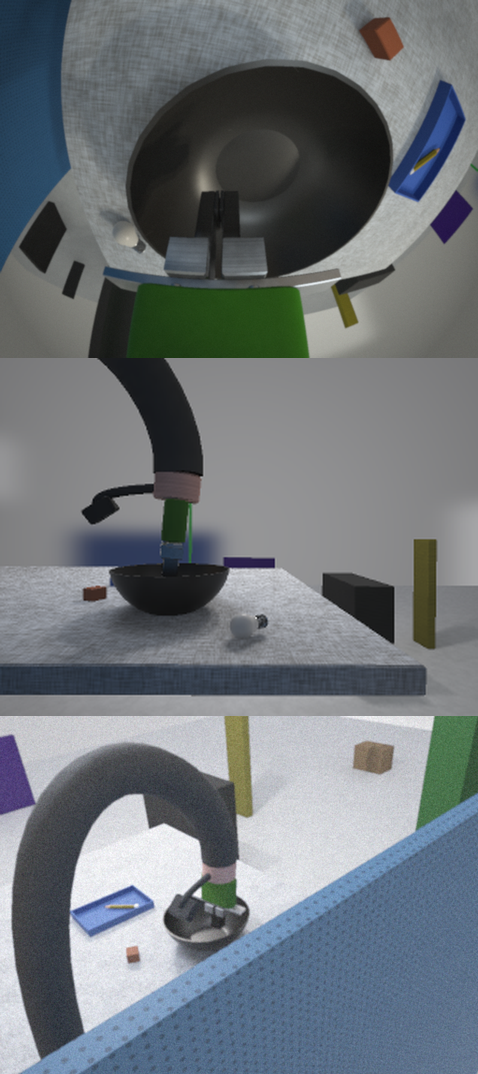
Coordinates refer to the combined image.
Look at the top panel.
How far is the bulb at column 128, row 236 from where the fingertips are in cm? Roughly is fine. 14 centimetres
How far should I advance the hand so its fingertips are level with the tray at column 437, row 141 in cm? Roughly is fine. 7 centimetres
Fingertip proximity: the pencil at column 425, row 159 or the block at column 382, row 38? the block
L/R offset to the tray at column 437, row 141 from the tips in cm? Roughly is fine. right: 32 centimetres
